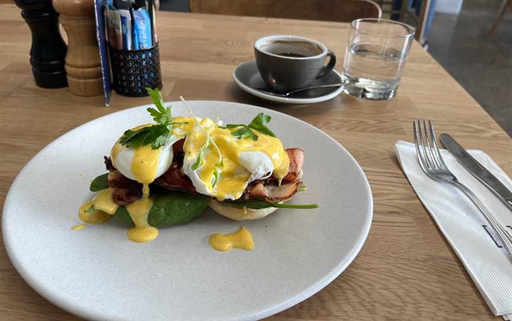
> How long is it, the grey coffee cup?
approximately 9.2 cm
> Do you know how wide the clear drinking glass is?
approximately 7.2 cm
> How long is the eggs benedict dish from one end to the other?
approximately 17.2 cm
